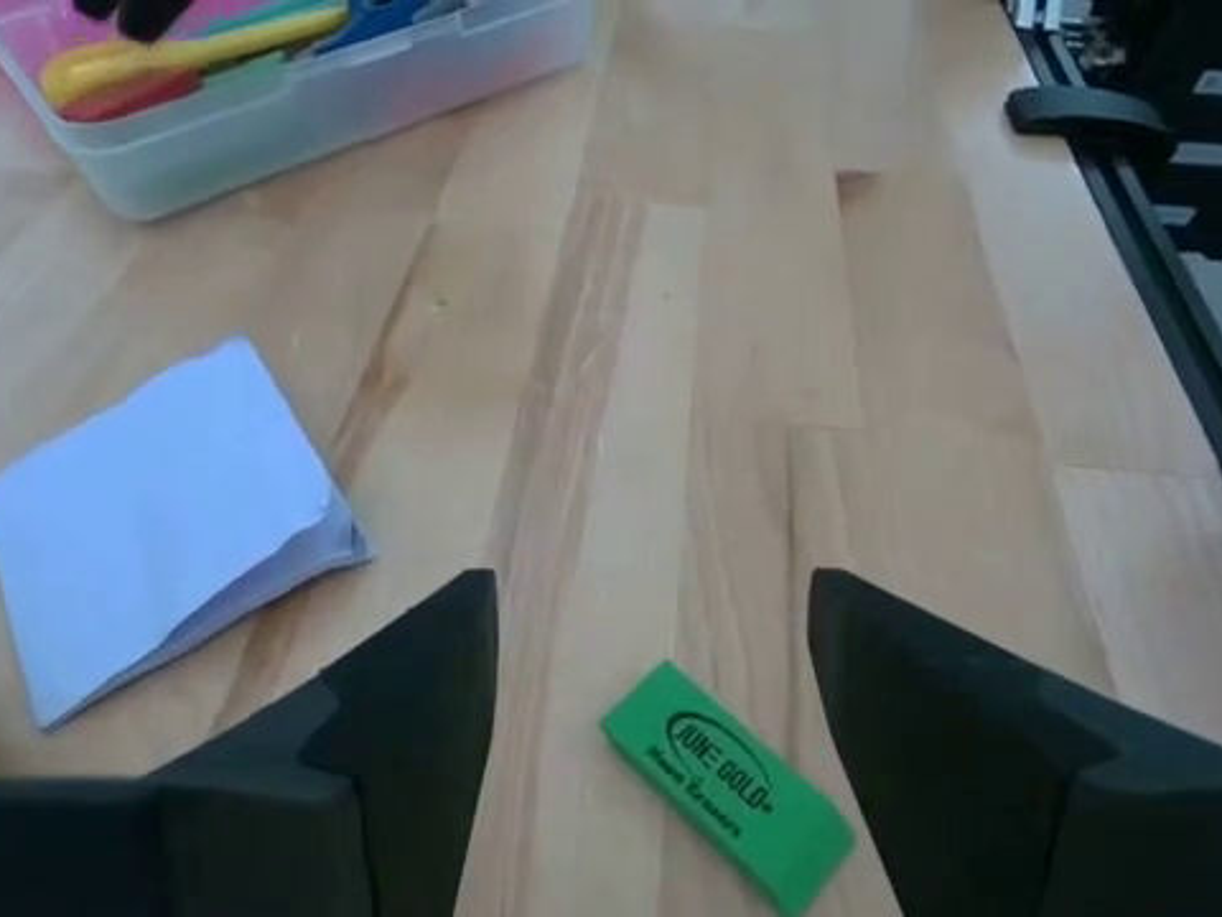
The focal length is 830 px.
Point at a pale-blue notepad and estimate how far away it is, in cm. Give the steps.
Position in the image: (164, 518)
Edge pixels: (6, 603), (310, 442)
Size in pixels = sqrt((310 - 6)^2 + (603 - 442)^2) = 344 px
Actual size ≈ 7.6 cm
Distance = focal length * actual size / size in pixels = 830 * 7.6 / 344 = 18.3 cm
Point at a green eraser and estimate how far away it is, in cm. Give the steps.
Position in the image: (775, 826)
Edge pixels: (693, 824), (767, 748)
Size in pixels = sqrt((767 - 693)^2 + (824 - 748)^2) = 106 px
Actual size ≈ 2.0 cm
Distance = focal length * actual size / size in pixels = 830 * 2.0 / 106 = 15.7 cm
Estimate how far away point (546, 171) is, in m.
0.304
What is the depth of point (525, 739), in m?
0.166
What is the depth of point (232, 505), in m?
0.186
